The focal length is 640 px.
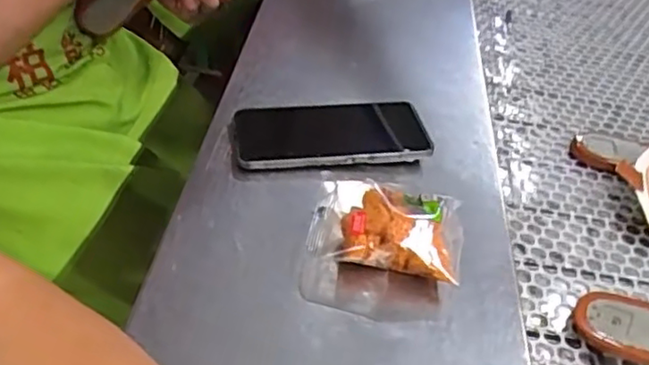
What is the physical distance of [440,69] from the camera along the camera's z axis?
2.102 ft

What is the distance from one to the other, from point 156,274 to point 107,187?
0.982ft

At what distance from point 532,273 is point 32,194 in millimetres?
486

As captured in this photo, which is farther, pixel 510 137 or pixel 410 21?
pixel 410 21

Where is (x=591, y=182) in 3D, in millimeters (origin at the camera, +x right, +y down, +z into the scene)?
(243, 0, 581)

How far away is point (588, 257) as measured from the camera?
0.503m

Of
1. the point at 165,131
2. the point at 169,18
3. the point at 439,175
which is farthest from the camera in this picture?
the point at 169,18

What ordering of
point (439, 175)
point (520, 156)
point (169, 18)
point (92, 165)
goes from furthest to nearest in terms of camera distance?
point (169, 18)
point (92, 165)
point (520, 156)
point (439, 175)

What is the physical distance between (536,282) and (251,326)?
0.219 metres

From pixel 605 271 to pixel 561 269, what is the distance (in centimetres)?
3.7

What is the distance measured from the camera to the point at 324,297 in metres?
0.421

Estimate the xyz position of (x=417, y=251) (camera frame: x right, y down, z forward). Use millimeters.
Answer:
(61, 46, 421)

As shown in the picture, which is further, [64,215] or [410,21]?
[410,21]

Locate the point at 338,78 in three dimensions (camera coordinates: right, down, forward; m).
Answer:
(0.014, -0.103, 0.630)

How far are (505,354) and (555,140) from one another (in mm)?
297

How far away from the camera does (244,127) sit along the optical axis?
529 mm

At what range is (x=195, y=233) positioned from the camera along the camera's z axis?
0.444 meters

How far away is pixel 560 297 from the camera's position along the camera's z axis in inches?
18.39

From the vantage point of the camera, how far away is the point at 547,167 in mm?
594

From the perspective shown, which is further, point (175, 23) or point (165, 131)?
point (175, 23)

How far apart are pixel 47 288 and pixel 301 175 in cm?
22.6

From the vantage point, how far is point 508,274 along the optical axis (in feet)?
1.477

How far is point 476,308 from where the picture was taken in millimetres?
424
